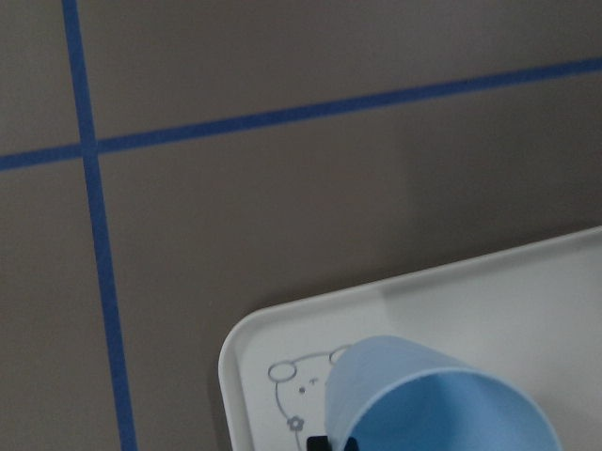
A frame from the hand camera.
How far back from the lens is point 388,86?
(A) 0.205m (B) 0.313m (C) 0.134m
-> (B)
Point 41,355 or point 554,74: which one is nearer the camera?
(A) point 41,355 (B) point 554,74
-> (A)
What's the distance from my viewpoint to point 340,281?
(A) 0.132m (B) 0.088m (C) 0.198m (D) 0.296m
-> (D)
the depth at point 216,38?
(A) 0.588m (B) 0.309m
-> (B)
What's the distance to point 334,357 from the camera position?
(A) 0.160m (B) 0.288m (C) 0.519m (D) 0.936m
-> (B)
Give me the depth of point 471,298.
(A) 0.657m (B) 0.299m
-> (B)
